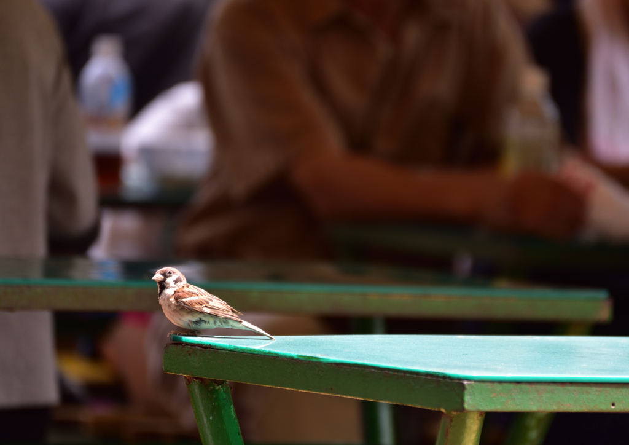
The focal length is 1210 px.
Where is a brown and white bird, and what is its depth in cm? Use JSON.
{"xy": [195, 305], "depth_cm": 119.8}
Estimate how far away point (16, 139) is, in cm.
149.1
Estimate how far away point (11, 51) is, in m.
1.488
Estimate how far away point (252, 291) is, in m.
1.366
